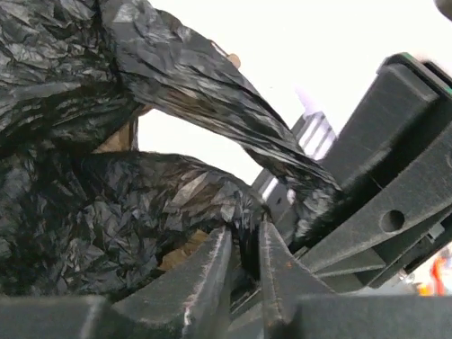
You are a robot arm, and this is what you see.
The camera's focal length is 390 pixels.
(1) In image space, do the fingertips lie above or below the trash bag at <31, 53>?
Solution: The fingertips appear below the trash bag at <31, 53> in the frame.
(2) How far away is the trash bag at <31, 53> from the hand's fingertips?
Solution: About 10.8 centimetres from the trash bag at <31, 53>.
